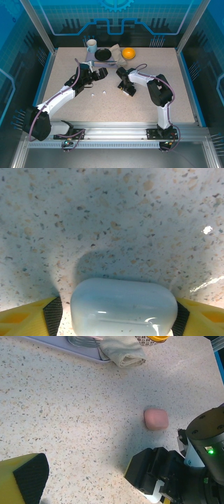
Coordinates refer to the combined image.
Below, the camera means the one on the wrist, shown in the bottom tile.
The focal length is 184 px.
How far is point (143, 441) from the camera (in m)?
0.359
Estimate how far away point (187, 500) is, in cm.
22.8
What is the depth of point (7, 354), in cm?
25.5
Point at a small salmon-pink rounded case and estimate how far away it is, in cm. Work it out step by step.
Location: (156, 419)
Edge pixels: (155, 408), (157, 430)
Apparent size = √((157 - 155)² + (430 - 408)²) = 22 px
Actual size ≈ 4.5 cm
Distance = focal length × actual size / apparent size = 184 × 4.5 / 22 = 37.6 cm
